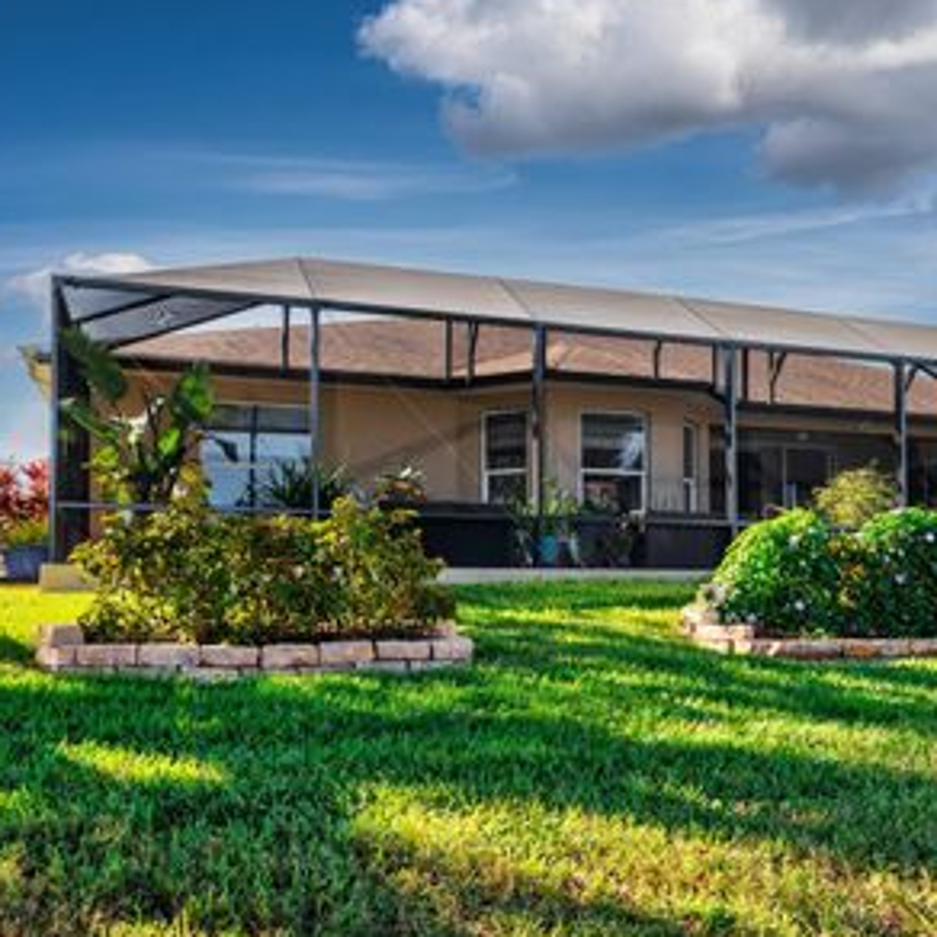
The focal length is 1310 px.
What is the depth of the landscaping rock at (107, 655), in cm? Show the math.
Opposite edges: (77, 656), (137, 655)
Physical size ≈ 29.3 cm
Apparent size = √((137 − 77)² + (656 − 655)²) = 60 px
Depth = focal length × physical size ÷ apparent size = 1310 × 29.3 ÷ 60 = 639.7 cm
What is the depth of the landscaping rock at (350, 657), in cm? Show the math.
Opposite edges: (319, 656), (374, 652)
Physical size ≈ 28.9 cm
Apparent size = √((374 − 319)² + (656 − 652)²) = 55 px
Depth = focal length × physical size ÷ apparent size = 1310 × 28.9 ÷ 55 = 688.3 cm
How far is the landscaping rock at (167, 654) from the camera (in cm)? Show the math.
Opposite edges: (136, 656), (199, 656)
Physical size ≈ 31.3 cm
Apparent size = 199 − 136 = 63 px
Depth = focal length × physical size ÷ apparent size = 1310 × 31.3 ÷ 63 = 650.8 cm
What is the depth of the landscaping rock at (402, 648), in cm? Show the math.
Opposite edges: (375, 650), (431, 650)
Physical size ≈ 29.6 cm
Apparent size = 431 − 375 = 56 px
Depth = focal length × physical size ÷ apparent size = 1310 × 29.6 ÷ 56 = 692.4 cm
